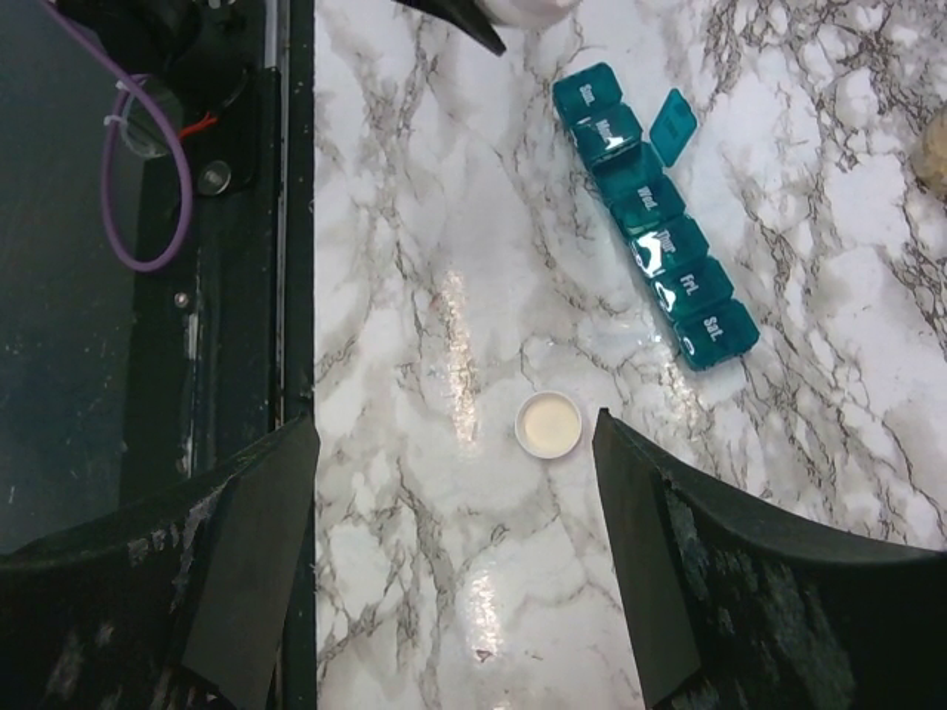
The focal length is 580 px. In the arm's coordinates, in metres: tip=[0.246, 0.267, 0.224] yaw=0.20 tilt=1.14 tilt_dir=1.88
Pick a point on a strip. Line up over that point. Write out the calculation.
Strip: pixel (651, 207)
Where the gripper would land: (553, 477)
Offset right in the image ~ 0.068 m
Offset up in the image ~ 0.149 m
Image right, in the arm's axes = (cos(yaw), sin(yaw)) = (cos(0.20), sin(0.20)) = (0.980, 0.199)
Image up, in the arm's axes = (-sin(yaw), cos(yaw)) = (-0.199, 0.980)
Move = offset right * image right + offset up * image up = 0.068 * (0.980, 0.199) + 0.149 * (-0.199, 0.980) = (0.037, 0.160) m
Goal = tip + move = (0.246, 0.267) + (0.037, 0.160) = (0.283, 0.427) m
Distance to move = sqrt(0.037**2 + 0.160**2) = 0.164 m
Already lined up (within 0.02 m)? 0.164 >= 0.02, so no
